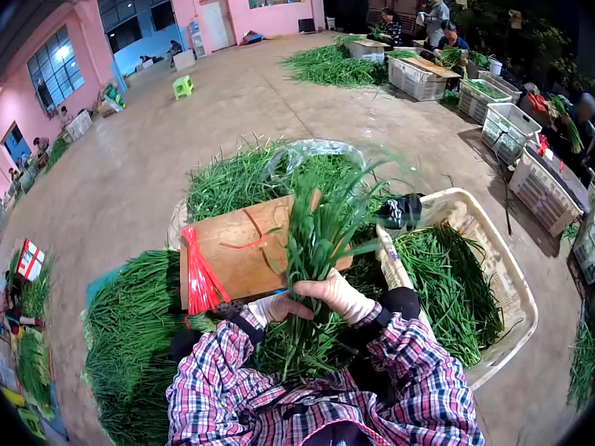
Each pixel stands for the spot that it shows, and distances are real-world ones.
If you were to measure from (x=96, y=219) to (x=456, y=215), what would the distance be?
7.773 feet

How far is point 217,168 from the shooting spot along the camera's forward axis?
4.837 ft

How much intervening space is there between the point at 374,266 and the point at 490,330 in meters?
0.593

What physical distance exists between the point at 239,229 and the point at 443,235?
83.3 centimetres

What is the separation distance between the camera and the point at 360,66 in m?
2.128

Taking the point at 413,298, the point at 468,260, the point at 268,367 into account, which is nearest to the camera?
the point at 413,298

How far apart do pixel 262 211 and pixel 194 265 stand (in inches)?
13.03

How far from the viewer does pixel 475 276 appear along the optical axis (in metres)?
0.703

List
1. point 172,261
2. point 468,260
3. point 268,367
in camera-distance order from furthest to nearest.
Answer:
1. point 172,261
2. point 468,260
3. point 268,367

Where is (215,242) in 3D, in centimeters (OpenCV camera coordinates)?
(-30.0, 7.5, 79.9)

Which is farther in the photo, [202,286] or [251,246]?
[251,246]

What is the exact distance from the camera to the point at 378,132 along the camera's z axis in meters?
1.550

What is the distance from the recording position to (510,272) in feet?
1.787

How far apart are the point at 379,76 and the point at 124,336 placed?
316.7 cm

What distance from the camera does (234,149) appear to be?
161.9 cm

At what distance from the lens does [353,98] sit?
6.341 ft

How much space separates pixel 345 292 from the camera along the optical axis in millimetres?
359

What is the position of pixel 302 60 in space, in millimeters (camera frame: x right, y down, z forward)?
(65, -2333, 2691)

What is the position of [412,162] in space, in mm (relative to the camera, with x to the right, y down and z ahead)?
(754, -387, 1318)

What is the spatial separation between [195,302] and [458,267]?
3.228 feet

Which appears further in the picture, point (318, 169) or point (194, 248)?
point (318, 169)

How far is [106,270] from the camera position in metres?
0.983
